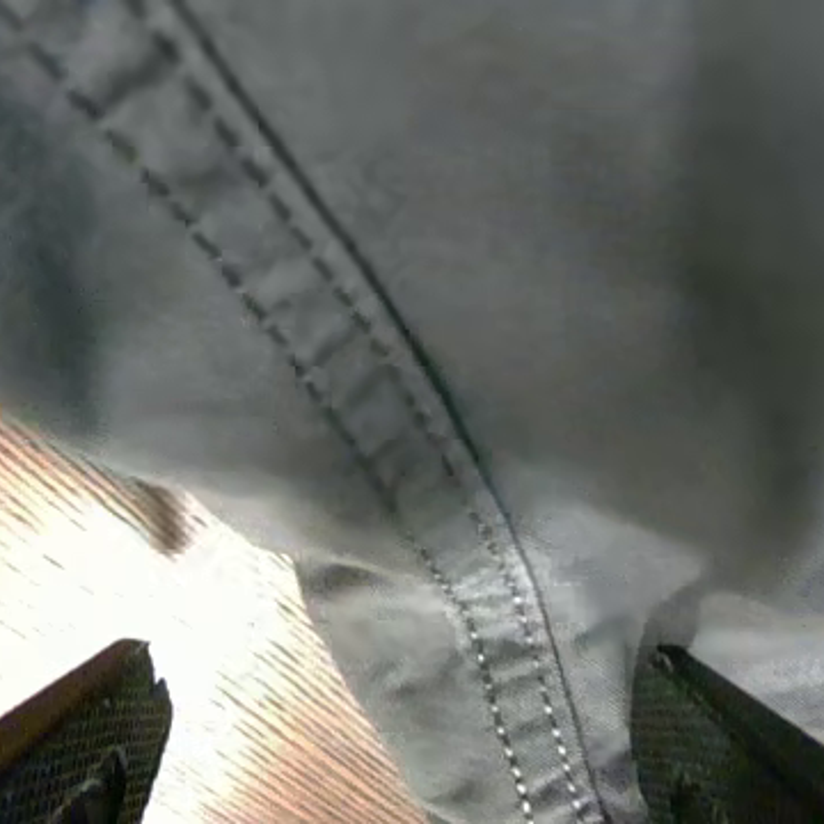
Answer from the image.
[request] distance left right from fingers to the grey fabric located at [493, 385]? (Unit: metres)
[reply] right: 0.01
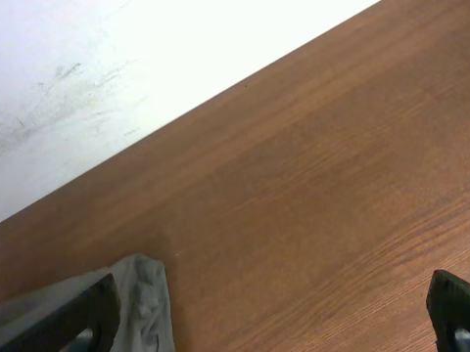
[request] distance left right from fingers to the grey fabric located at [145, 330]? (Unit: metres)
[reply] left: 0.15
